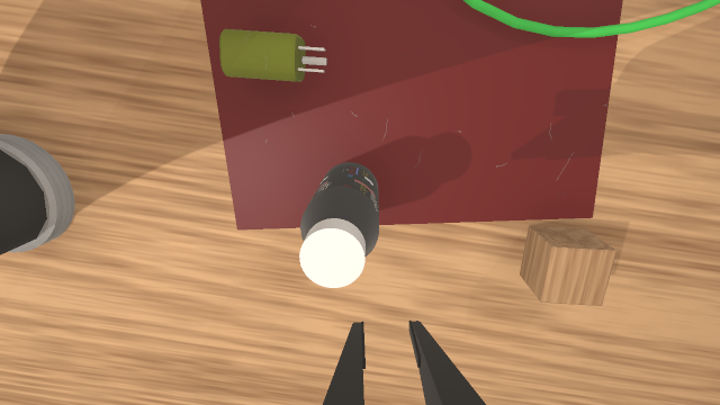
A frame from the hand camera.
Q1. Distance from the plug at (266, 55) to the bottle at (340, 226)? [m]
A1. 0.122 m

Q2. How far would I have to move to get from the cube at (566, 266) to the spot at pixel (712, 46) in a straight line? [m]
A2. 0.172 m

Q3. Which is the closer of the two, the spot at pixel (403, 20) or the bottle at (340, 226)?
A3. The bottle at (340, 226)

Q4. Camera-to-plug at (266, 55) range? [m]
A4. 0.222 m

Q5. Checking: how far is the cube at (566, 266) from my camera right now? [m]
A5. 0.248 m

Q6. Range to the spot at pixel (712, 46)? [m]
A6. 0.243 m

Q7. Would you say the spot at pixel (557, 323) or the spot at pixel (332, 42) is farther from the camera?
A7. The spot at pixel (557, 323)

